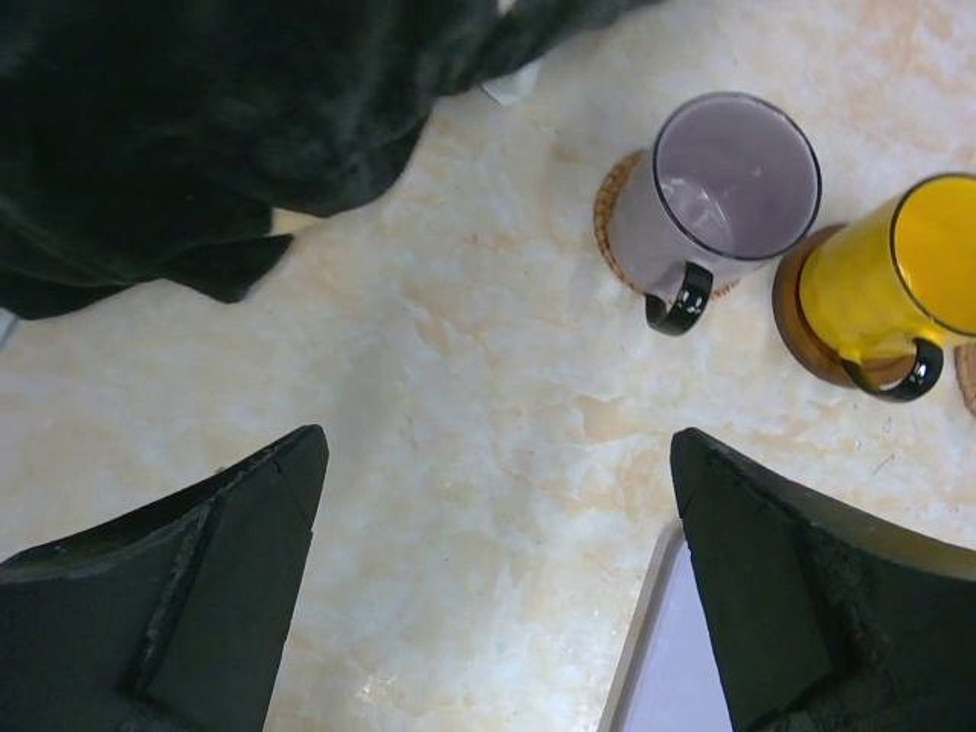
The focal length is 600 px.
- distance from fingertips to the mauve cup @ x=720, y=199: 0.287 metres
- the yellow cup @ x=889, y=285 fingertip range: 0.256 metres
